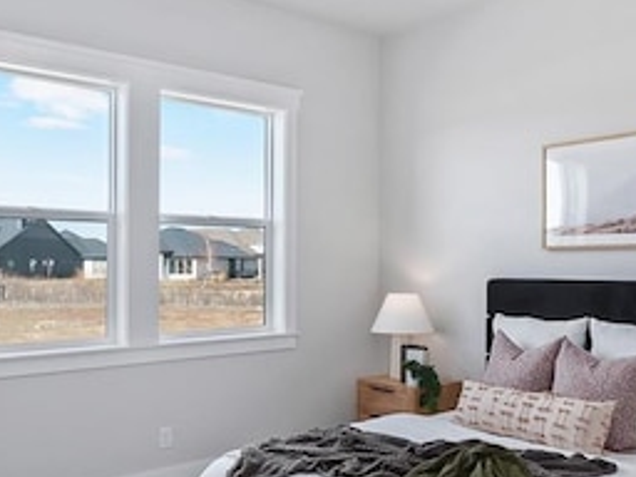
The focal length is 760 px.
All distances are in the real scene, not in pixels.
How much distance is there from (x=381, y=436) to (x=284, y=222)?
6.40ft

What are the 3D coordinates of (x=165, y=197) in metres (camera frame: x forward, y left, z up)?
(4.31, 0.85, 0.23)

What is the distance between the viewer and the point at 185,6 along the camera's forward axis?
14.1 ft

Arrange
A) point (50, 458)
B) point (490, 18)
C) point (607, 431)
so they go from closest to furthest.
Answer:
point (607, 431) < point (50, 458) < point (490, 18)

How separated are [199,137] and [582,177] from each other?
216 centimetres

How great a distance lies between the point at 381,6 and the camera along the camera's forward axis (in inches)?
182

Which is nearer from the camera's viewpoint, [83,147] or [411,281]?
[83,147]

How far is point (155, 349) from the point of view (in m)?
4.14

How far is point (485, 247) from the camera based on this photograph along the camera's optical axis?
4.49m

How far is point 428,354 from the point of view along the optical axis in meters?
4.72

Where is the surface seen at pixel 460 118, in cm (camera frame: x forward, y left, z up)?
(466, -89, 74)

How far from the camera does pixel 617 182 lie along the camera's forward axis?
150 inches

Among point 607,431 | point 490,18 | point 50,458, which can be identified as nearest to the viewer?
point 607,431

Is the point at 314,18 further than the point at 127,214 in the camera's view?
Yes

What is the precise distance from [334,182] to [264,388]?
1.40m

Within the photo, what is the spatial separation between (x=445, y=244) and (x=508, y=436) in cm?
174

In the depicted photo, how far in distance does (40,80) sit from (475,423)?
2.68 metres

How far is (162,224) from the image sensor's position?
4270 mm

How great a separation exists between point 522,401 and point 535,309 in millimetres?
943

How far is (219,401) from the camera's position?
4.39 metres

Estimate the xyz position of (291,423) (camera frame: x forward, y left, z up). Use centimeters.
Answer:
(471, 16, -116)

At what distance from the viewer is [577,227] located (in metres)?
3.97

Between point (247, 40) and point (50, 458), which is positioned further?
point (247, 40)
